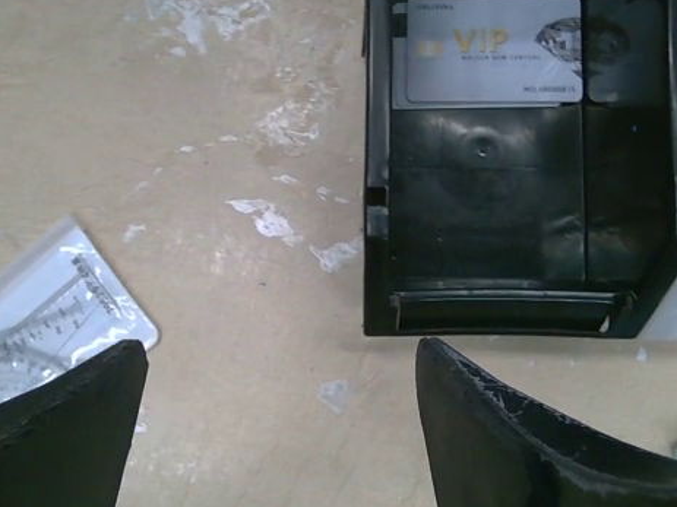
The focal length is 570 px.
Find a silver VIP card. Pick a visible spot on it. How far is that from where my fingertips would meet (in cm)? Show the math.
Where the fingertips would meet: at (278, 352), depth ≈ 14.8 cm
Silver VIP card: at (496, 50), depth ≈ 28.1 cm
Forward = object depth − fingertip depth = 28.1 − 14.8 = 13.3 cm
Right of the fingertips ≈ 10.1 cm
Down from the fingertips ≈ -12.7 cm
Total distance = √(forward² + right² + down²) = √(13.3² + 10.1² + (-12.7)²) = 21.0 cm
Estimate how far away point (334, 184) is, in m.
0.290
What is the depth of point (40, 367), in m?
0.292
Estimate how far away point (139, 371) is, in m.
0.142
